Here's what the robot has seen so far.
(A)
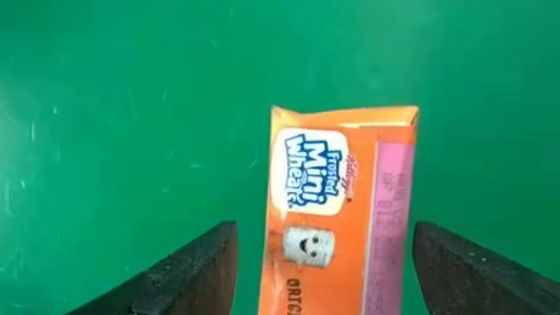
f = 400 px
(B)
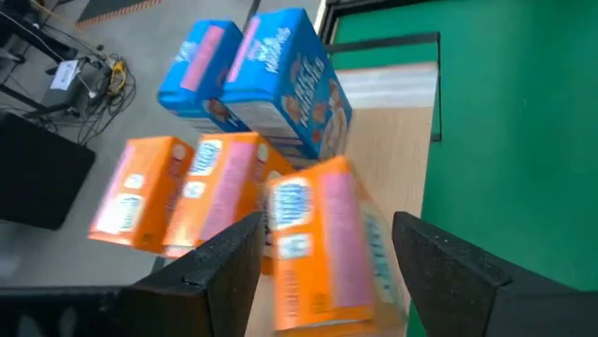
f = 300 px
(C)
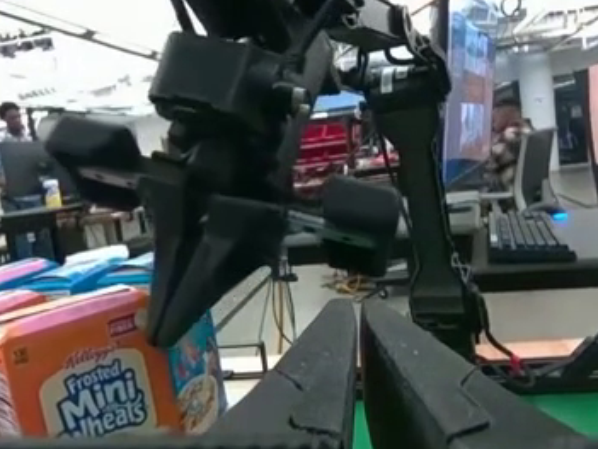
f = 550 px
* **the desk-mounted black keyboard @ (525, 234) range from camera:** 118 cm
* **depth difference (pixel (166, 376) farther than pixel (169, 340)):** 7 cm
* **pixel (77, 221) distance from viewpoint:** 474 cm
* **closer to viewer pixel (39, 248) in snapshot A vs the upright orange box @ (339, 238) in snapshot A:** the upright orange box @ (339, 238) in snapshot A
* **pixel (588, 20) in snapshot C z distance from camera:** 459 cm
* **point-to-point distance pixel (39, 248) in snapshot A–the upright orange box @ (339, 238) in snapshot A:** 22 cm
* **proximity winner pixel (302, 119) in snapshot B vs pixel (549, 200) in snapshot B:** pixel (302, 119) in snapshot B
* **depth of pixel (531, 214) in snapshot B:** 33 cm
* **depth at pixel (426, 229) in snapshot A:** 10 cm
